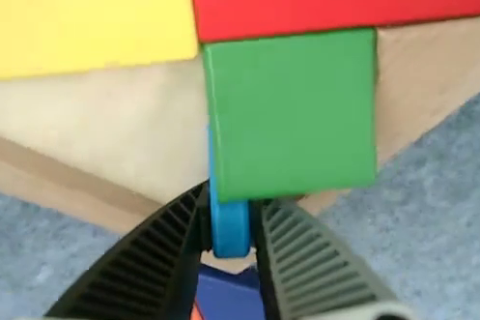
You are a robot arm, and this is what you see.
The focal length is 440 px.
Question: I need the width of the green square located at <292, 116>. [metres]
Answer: About 0.036 metres across.

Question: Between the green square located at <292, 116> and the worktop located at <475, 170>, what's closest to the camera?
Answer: That's the green square.

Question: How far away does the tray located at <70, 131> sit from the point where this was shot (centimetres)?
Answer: Estimated at 10.4 centimetres.

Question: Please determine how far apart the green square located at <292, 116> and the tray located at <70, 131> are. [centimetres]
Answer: Roughly 5.3 centimetres in a straight line.

